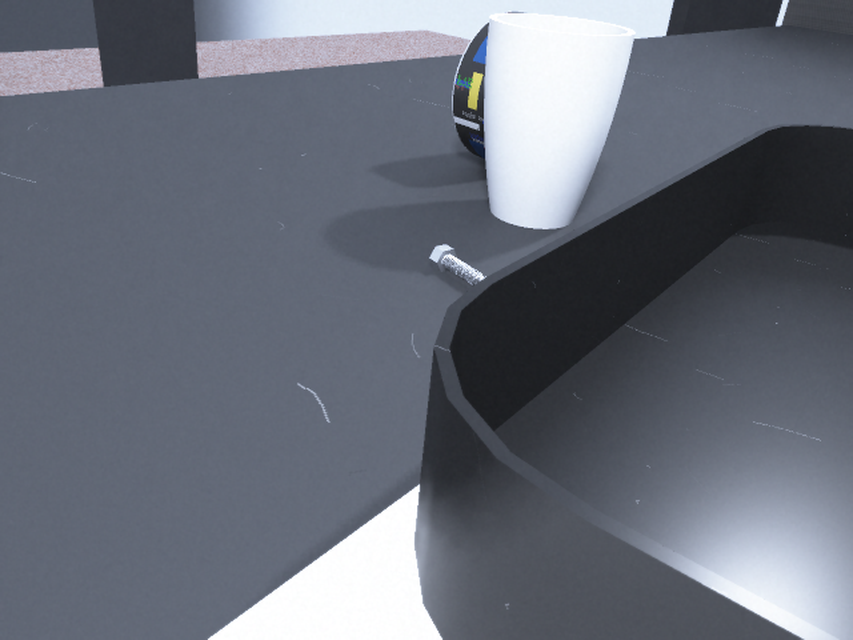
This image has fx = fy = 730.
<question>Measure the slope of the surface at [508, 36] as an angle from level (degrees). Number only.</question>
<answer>89</answer>
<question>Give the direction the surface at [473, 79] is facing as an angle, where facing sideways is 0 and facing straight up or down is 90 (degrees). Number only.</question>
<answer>14</answer>
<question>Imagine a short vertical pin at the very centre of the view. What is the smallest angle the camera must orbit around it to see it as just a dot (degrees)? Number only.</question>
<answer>61</answer>
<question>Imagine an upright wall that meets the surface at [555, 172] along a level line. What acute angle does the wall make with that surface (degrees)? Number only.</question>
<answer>9</answer>
